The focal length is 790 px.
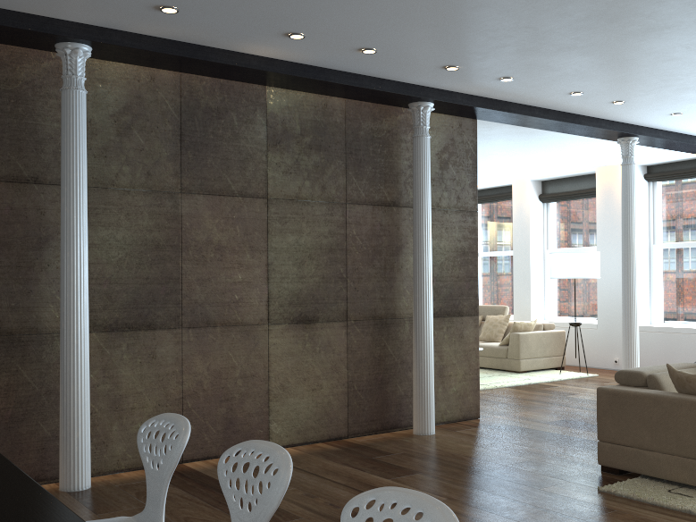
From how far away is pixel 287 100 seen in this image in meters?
6.49

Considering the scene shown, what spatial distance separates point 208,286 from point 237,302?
0.27m

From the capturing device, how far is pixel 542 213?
43.0ft

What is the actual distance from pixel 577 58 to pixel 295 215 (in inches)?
99.1

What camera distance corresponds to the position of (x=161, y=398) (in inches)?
230

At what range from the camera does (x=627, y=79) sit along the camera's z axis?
649cm

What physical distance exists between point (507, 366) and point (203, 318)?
20.8ft

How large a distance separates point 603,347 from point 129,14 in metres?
8.89

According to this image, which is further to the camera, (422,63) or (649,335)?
(649,335)

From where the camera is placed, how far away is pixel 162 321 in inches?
231

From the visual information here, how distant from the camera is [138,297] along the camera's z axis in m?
5.76

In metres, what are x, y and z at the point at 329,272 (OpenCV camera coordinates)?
(-0.16, 0.09, 6.67)

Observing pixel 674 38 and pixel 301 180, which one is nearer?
pixel 674 38

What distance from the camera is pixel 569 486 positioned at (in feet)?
16.5

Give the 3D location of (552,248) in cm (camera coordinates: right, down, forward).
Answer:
(339, -20, 1298)

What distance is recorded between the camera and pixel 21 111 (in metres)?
5.37

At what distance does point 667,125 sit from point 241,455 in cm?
733

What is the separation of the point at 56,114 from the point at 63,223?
31.1 inches

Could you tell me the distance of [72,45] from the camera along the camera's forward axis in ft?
17.2

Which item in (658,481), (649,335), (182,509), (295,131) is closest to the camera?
(182,509)

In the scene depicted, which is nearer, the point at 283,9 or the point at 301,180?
the point at 283,9

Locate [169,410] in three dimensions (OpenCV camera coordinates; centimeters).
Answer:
(-131, 110, 587)

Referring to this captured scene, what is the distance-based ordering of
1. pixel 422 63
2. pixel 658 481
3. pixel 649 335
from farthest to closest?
pixel 649 335 → pixel 422 63 → pixel 658 481
